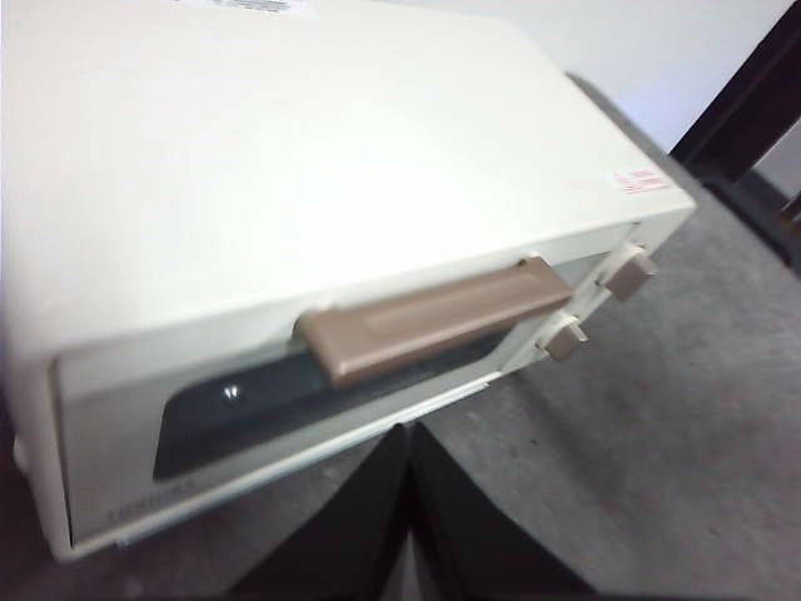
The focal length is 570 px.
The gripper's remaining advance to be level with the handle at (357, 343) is 3.1 in.
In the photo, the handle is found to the left of the gripper.
